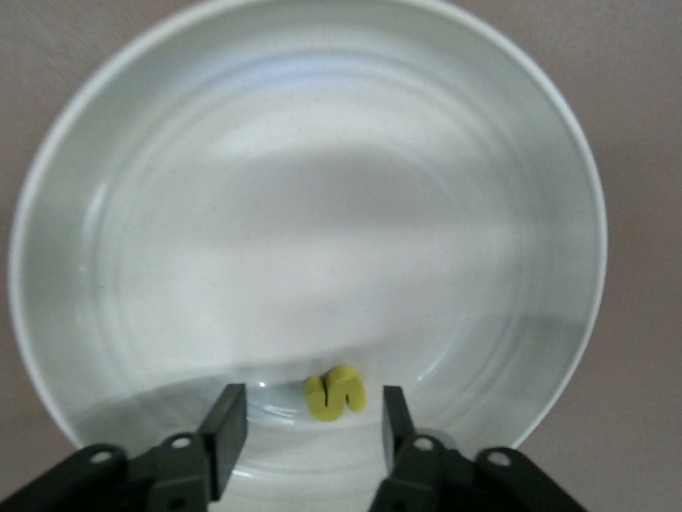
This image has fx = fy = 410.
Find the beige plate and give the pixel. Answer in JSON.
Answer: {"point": [129, 138]}
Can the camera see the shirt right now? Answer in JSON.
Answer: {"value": false}
